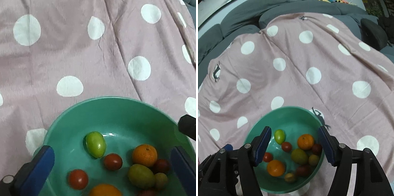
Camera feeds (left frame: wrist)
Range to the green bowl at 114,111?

Looks like 26.4cm.

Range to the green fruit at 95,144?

Looks like 23.9cm.

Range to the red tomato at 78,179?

Looks like 19.3cm.

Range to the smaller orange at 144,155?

Looks like 23.4cm.

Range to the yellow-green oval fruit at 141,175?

Looks like 20.8cm.

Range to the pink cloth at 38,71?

Looks like 33.7cm.

